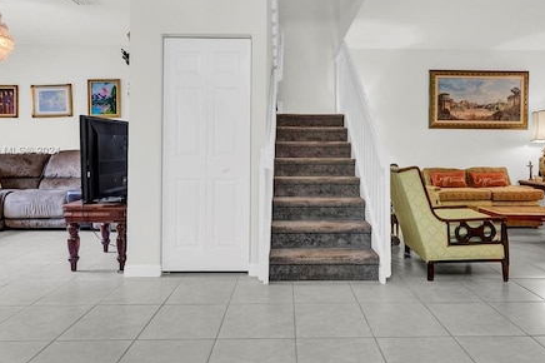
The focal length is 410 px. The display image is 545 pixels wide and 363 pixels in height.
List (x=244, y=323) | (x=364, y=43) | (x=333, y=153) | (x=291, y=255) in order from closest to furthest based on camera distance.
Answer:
(x=244, y=323) < (x=291, y=255) < (x=333, y=153) < (x=364, y=43)

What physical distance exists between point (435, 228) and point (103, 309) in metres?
2.68

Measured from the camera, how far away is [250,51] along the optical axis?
3.68 m

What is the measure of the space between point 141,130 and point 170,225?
0.89m

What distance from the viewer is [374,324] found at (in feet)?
8.78

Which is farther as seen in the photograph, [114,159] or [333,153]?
[333,153]

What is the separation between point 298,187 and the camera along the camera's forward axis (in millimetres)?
4304

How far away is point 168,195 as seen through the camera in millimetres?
3774

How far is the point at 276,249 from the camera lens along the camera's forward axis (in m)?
3.76

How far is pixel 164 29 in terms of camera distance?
365cm

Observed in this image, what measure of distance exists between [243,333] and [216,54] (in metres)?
2.38

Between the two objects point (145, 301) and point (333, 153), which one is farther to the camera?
point (333, 153)

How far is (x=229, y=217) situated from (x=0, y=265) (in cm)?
236

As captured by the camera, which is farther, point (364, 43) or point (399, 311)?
point (364, 43)

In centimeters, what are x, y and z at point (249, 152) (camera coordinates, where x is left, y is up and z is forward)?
(20, 27, 373)

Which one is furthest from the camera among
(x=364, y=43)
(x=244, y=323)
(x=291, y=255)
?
(x=364, y=43)

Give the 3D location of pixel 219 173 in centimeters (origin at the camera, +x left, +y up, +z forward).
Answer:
(47, 8, 375)

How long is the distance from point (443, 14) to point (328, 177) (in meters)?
2.67

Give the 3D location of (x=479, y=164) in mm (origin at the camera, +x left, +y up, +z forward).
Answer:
(-3535, 287, 6767)

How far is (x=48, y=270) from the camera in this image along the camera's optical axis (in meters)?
4.07

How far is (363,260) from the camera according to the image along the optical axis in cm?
351

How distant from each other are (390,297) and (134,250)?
7.31 ft

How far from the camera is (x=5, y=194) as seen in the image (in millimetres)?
5995
